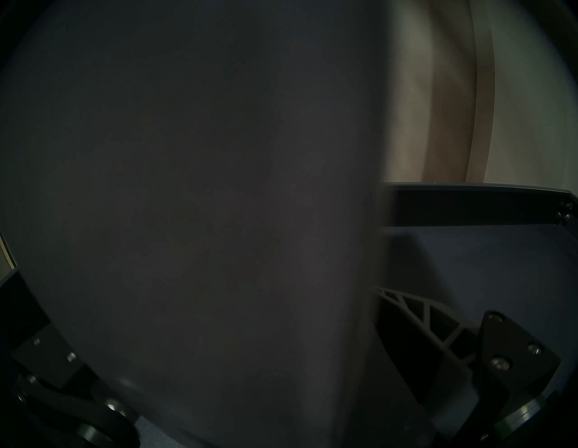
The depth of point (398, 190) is 0.238 metres.
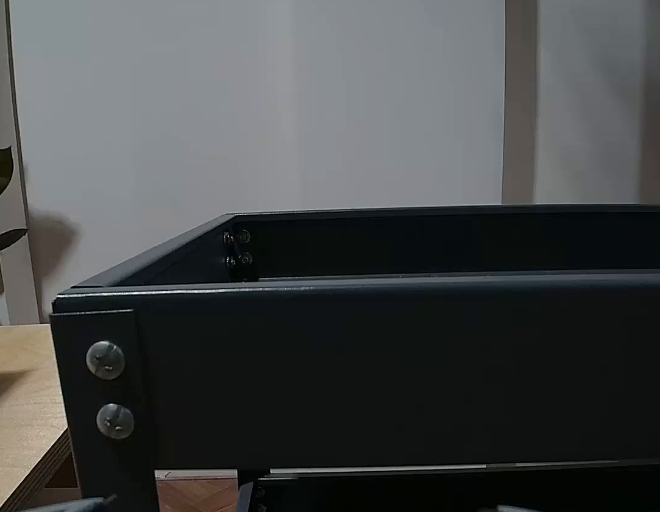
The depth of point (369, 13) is 1.449 metres.
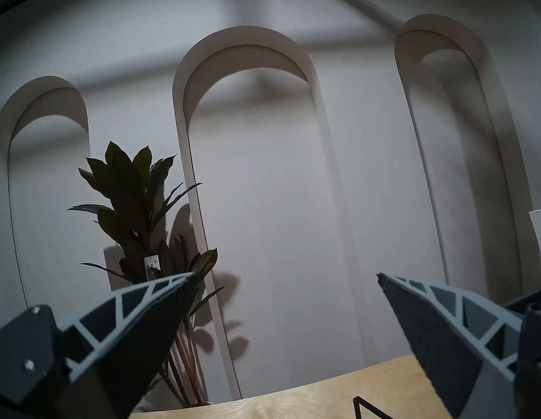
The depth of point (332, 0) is 1.416 metres.
